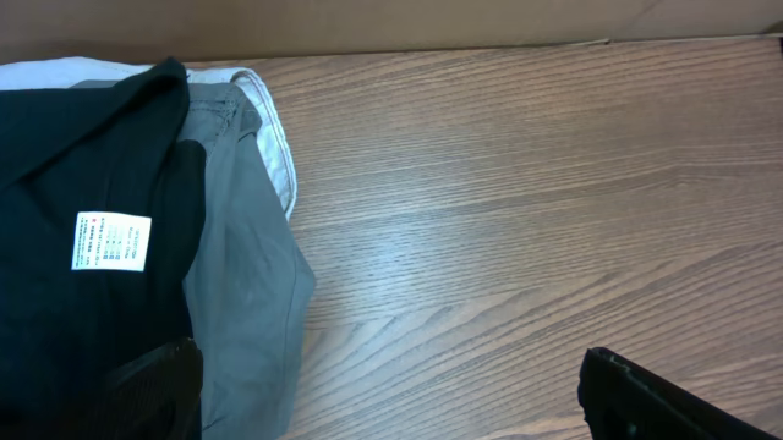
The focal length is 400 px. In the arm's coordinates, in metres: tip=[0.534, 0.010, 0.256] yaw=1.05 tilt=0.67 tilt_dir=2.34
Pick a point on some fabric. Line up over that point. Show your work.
Fabric: pixel (55, 73)
Spot straight below the gripper: (325, 313)
Error right in the image ≈ -0.197 m
Error up in the image ≈ 0.165 m
Image right, in the arm's axes = (cos(yaw), sin(yaw)) = (cos(1.05), sin(1.05)) = (0.498, 0.867)
Image up, in the arm's axes = (-sin(yaw), cos(yaw)) = (-0.867, 0.498)
Move = error right · image right + error up · image up = -0.197 · (0.498, 0.867) + 0.165 · (-0.867, 0.498) = (-0.241, -0.089) m
Goal = tip + move = (0.534, 0.010) + (-0.241, -0.089) = (0.293, -0.079) m
Distance to move = √((-0.241)² + (-0.089)²) = 0.257 m
Lined up before moving (within 0.02 m)? 0.257 ≥ 0.02, so no
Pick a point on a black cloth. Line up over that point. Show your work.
Black cloth: pixel (93, 158)
Spot straight below the gripper: (325, 313)
Error right in the image ≈ -0.127 m
Error up in the image ≈ 0.081 m
Image right, in the arm's axes = (cos(yaw), sin(yaw)) = (cos(1.05), sin(1.05)) = (0.498, 0.867)
Image up, in the arm's axes = (-sin(yaw), cos(yaw)) = (-0.867, 0.498)
Move = error right · image right + error up · image up = -0.127 · (0.498, 0.867) + 0.081 · (-0.867, 0.498) = (-0.133, -0.070) m
Goal = tip + move = (0.534, 0.010) + (-0.133, -0.070) = (0.401, -0.060) m
Distance to move = √((-0.133)² + (-0.070)²) = 0.150 m
Lined up before moving (within 0.02 m)? 0.150 ≥ 0.02, so no
